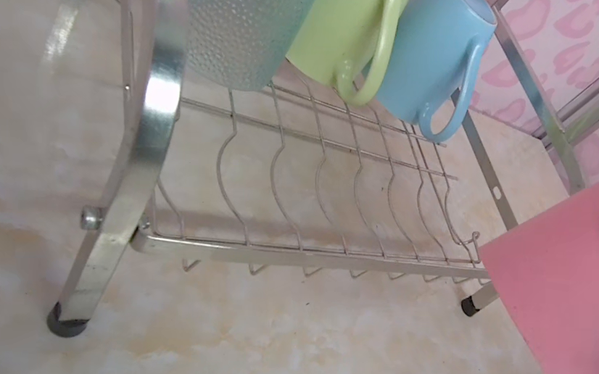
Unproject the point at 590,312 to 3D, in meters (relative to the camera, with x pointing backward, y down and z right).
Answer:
(-0.171, 0.047, 0.115)

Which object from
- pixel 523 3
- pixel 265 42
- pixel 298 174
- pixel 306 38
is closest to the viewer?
pixel 265 42

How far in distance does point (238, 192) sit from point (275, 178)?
3.7cm

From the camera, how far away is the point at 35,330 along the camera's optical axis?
25.2 cm

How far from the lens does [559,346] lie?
176mm

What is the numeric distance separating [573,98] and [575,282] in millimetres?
699

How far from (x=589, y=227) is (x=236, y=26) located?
0.707ft

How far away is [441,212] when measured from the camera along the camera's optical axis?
1.584 ft

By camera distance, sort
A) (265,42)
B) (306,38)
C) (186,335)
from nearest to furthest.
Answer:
(186,335), (265,42), (306,38)

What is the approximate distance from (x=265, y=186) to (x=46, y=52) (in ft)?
0.494

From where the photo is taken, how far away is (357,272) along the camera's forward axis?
0.372 meters

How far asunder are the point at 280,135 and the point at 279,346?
0.555 feet

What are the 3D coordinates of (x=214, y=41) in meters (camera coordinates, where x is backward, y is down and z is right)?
(-0.301, -0.077, -0.045)

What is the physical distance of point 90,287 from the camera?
23.0 cm

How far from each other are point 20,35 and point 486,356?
1.308 ft

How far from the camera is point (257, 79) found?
326mm

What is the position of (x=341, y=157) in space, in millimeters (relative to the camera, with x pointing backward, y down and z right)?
(-444, -24, 41)

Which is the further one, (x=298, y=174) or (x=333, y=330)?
(x=298, y=174)

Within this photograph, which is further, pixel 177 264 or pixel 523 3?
pixel 523 3

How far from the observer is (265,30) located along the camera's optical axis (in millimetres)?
298

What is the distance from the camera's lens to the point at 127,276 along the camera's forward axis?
0.940ft

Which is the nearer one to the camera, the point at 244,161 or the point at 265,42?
the point at 265,42

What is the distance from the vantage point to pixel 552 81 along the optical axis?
27.91 inches
